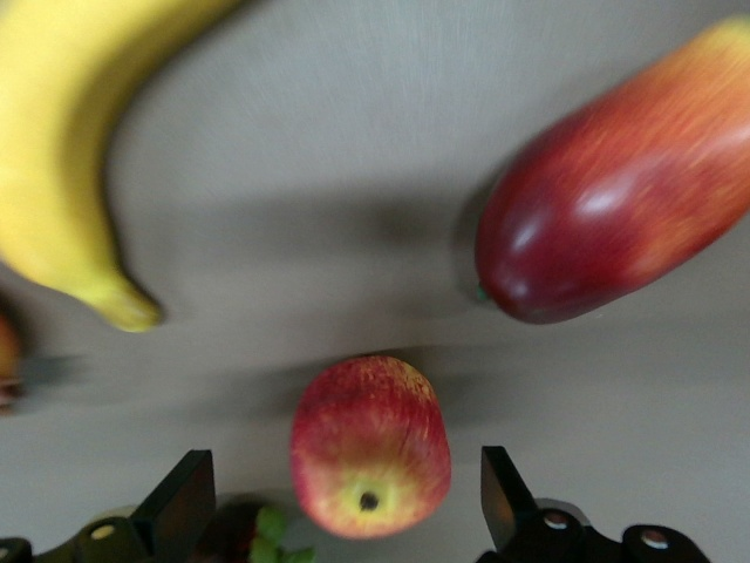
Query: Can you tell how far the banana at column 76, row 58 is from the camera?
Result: The banana at column 76, row 58 is at a depth of 0.148 m.
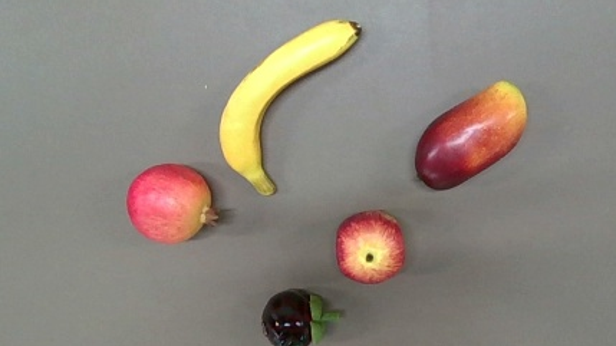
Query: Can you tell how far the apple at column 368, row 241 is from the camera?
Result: The apple at column 368, row 241 is at a depth of 0.518 m.
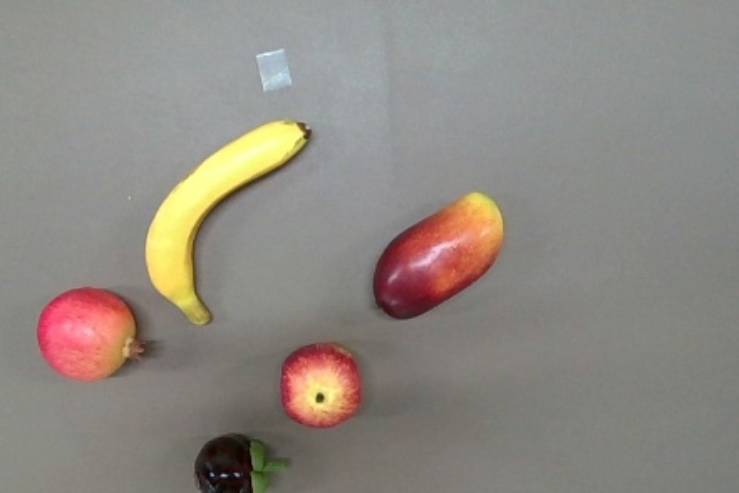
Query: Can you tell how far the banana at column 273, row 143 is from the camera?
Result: The banana at column 273, row 143 is at a depth of 0.518 m.
